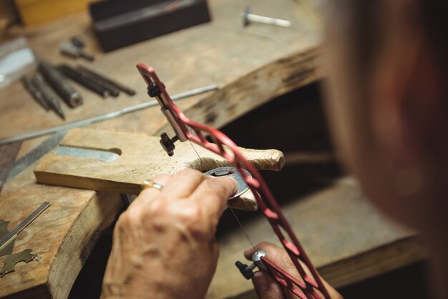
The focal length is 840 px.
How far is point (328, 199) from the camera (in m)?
1.044
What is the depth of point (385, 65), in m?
0.491
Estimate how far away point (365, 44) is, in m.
0.494
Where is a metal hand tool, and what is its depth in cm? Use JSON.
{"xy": [105, 80], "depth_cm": 95.6}
